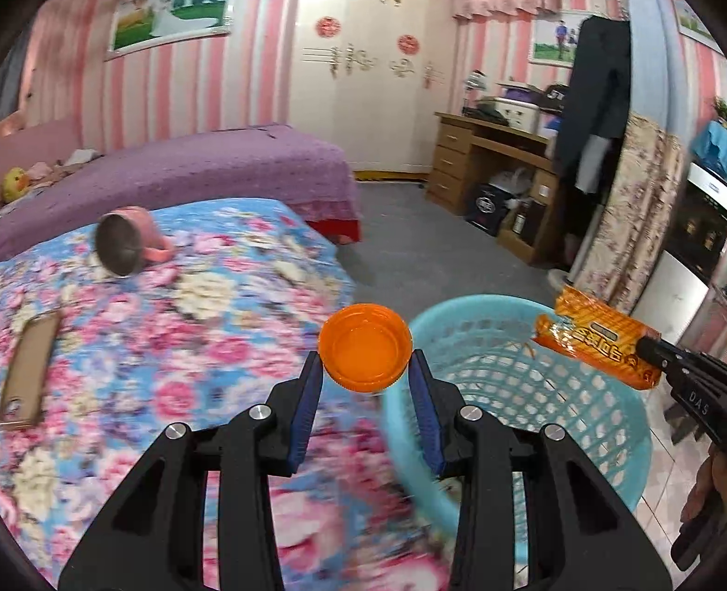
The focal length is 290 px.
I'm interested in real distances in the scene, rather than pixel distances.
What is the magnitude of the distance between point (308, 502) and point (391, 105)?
8.921 ft

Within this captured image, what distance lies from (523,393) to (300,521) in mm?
299

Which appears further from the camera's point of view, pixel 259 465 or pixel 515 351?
pixel 515 351

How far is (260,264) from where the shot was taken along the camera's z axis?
278 mm

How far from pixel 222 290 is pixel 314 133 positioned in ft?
7.445

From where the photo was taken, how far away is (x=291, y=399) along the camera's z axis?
8.4 centimetres

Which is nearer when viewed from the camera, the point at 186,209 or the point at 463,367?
the point at 463,367

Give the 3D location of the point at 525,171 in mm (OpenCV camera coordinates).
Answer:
(1022, -777, 1475)

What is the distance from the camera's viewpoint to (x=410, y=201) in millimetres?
2132

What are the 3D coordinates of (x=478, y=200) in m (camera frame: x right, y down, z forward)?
(0.799, -0.655, 1.810)

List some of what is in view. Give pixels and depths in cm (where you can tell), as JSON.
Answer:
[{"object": "light blue basket", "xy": [596, 420]}, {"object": "pink cup", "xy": [125, 244], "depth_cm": 25.0}, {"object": "orange bottle cap", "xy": [364, 348], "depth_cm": 11.8}, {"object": "brown card", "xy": [27, 370]}, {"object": "flowered bed", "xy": [132, 328], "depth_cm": 19.2}]

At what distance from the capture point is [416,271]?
129.0 centimetres

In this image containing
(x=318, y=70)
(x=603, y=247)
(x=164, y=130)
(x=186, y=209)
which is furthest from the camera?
(x=164, y=130)

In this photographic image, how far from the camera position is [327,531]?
0.348 feet

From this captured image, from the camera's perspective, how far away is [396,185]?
249.9cm

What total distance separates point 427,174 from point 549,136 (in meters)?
1.424

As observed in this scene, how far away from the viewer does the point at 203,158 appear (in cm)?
84.6

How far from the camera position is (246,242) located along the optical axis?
1.028ft
